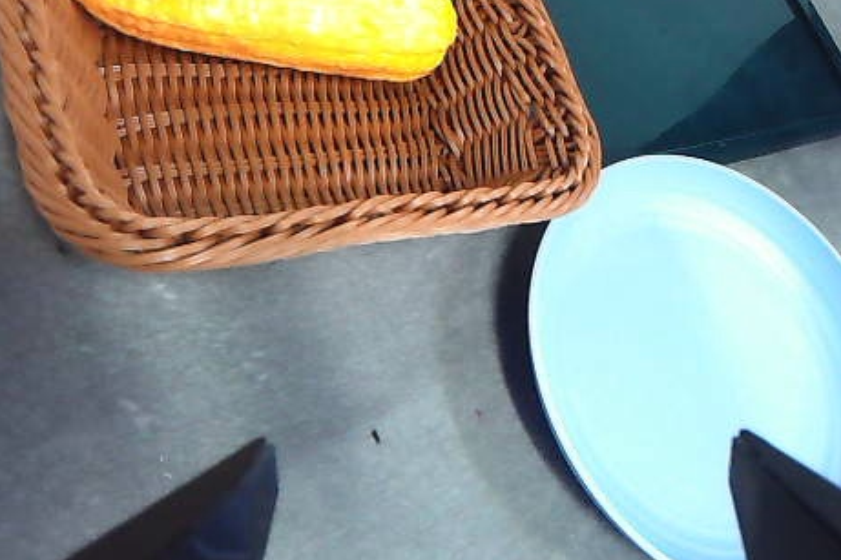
Operator: displacement to the corn at pixel 265,2, fingertip origin, gripper axes
Robot: Left 8.7 cm, up 5.3 cm and forward 20.5 cm.
Operator: Need the left-right offset of the empty plate at pixel 716,369 wrt the fingertips.
Robot: Right 9.6 cm.
Operator: depth from camera for the empty plate at pixel 716,369
Robot: Around 38.5 cm.
